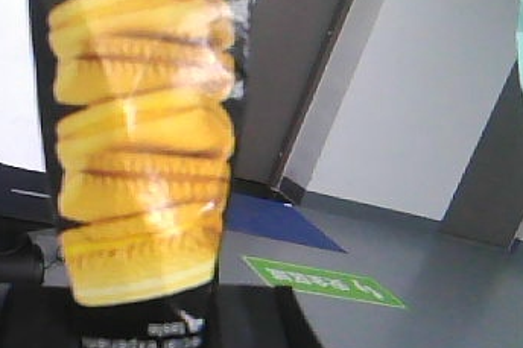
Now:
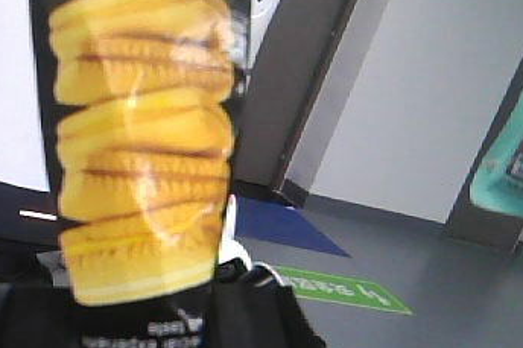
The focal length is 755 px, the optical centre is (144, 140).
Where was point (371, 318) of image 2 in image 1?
[365, 311]
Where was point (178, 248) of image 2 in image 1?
moved
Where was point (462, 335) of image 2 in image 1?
[455, 328]
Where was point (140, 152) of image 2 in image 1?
moved
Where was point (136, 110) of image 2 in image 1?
moved
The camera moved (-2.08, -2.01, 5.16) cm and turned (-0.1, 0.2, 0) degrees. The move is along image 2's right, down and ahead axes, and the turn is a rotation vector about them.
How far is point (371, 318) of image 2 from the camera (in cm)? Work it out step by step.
In image 1: (365, 311)
Lens distortion: small
With the camera's turn undone = (365, 311) rotated by (0.1, -0.2, 0) degrees = (362, 309)
Shift in x = 362 - 371 = -9 px, too small to triangulate
Depth by eye: about 313.0 cm
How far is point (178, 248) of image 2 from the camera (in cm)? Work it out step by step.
In image 1: it moved, so can't triangulate
Depth by eye: about 8.9 cm
